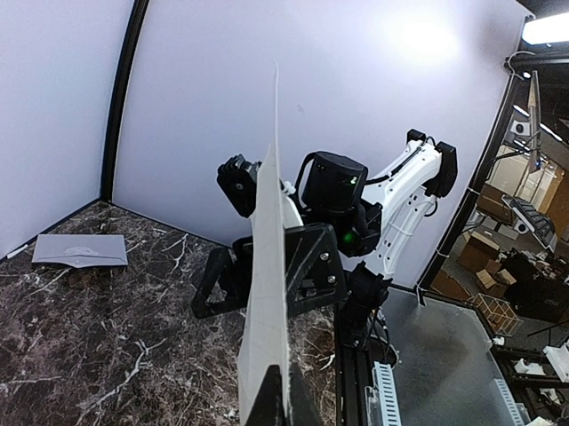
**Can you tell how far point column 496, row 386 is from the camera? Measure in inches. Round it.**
I'd estimate 21 inches.

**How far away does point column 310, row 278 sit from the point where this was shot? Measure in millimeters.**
Roughly 246 millimeters.

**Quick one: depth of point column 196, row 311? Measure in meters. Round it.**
Approximately 0.25 meters.

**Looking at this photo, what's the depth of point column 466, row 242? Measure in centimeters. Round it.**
About 321 centimeters.

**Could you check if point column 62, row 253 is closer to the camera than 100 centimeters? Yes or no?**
yes

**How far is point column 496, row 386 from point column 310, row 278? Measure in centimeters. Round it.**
Somewhere around 70 centimeters.

